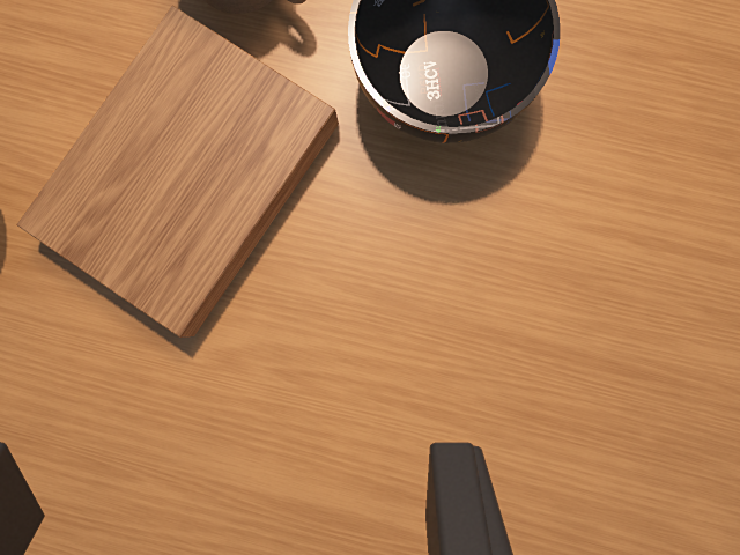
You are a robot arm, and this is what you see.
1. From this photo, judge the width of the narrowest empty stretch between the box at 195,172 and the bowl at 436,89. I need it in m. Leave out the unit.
0.024
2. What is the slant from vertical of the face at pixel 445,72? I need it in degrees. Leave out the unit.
90
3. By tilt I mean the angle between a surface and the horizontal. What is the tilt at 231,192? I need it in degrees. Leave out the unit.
0
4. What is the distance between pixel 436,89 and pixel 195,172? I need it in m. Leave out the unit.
0.190
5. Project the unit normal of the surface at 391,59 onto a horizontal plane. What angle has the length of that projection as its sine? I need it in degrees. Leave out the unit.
39
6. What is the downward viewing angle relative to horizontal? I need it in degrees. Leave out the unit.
85
